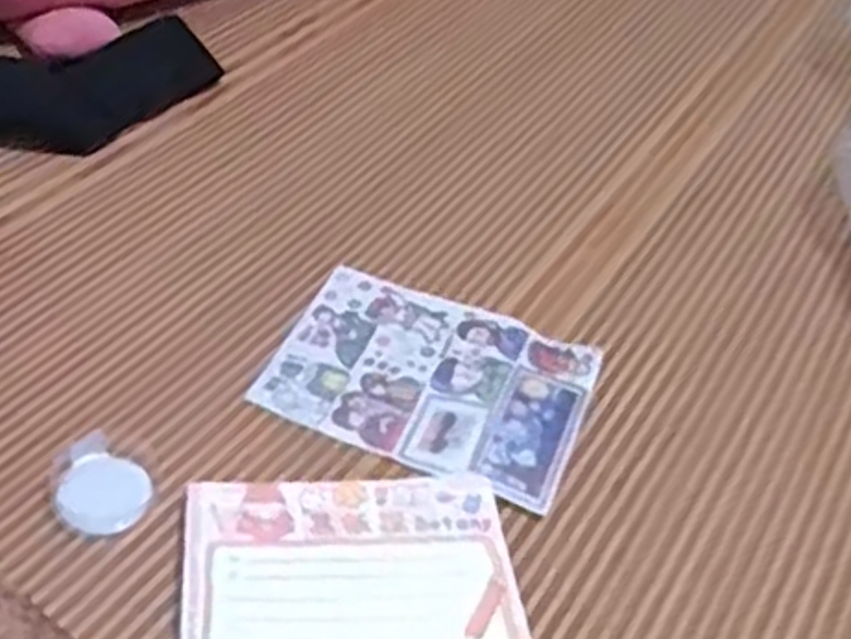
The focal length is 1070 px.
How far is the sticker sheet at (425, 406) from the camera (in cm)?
48.4
